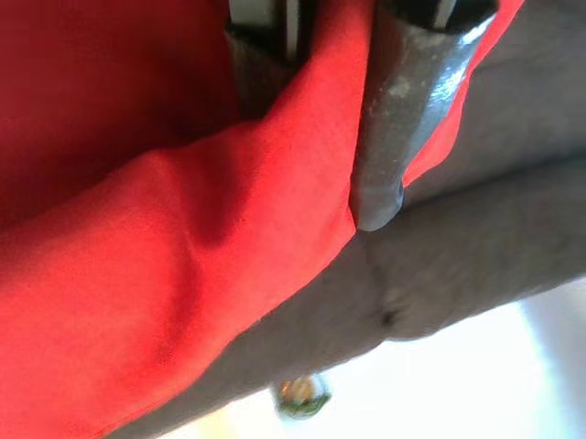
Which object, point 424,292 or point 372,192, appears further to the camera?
point 424,292

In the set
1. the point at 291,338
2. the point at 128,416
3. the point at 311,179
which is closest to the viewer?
the point at 311,179

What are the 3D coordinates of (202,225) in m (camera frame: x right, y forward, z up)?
(-0.015, 0.061, 0.000)

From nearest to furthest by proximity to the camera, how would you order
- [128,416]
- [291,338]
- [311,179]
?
[311,179] < [128,416] < [291,338]

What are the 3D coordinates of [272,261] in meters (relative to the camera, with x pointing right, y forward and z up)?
(-0.004, 0.064, -0.007)

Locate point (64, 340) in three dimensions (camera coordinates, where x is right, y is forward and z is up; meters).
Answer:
(-0.041, 0.064, -0.021)

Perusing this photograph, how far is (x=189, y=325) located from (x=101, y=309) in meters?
0.016

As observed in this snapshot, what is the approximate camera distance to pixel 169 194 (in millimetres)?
60

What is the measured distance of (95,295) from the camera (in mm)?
63

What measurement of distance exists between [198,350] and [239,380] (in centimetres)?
50.7

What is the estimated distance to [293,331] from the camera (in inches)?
21.38

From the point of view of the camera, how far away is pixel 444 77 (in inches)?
2.06

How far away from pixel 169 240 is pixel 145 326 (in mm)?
18

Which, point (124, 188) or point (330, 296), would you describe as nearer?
point (124, 188)

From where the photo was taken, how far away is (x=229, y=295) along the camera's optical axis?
0.064 m

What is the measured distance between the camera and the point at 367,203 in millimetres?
76

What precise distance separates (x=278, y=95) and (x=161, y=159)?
0.023 meters

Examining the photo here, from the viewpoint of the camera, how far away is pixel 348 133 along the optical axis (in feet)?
0.187

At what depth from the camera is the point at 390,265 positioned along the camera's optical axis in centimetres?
59.3

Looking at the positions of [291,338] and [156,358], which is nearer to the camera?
[156,358]

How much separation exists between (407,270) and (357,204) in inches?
21.35

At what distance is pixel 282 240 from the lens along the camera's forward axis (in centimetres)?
6.2
